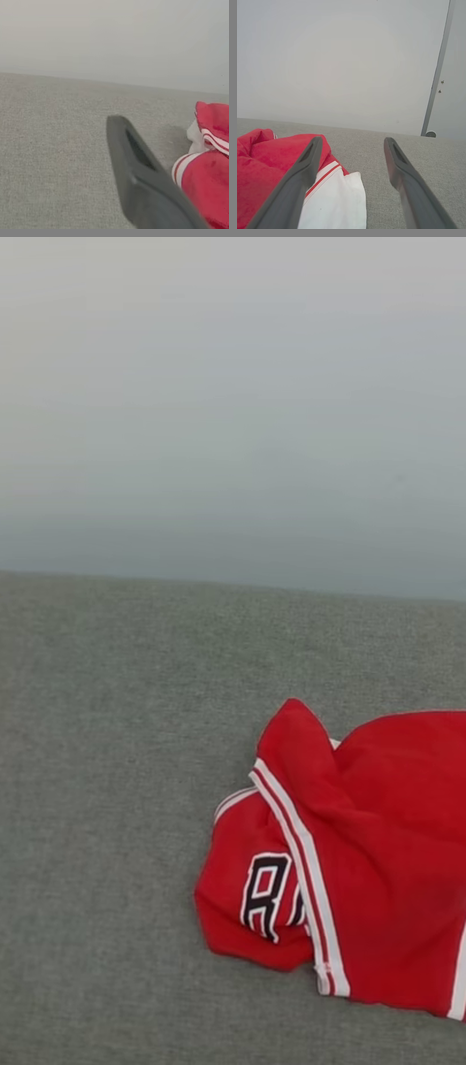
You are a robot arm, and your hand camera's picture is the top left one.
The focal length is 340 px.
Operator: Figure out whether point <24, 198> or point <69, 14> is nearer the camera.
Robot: point <24, 198>
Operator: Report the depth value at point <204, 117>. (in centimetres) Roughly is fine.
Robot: 37 cm
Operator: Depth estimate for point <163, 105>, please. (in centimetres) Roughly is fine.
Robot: 51 cm
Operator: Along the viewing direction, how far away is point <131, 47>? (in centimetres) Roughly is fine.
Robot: 75 cm
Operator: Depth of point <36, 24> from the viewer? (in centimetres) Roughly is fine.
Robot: 69 cm
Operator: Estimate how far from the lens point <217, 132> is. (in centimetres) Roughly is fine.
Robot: 35 cm
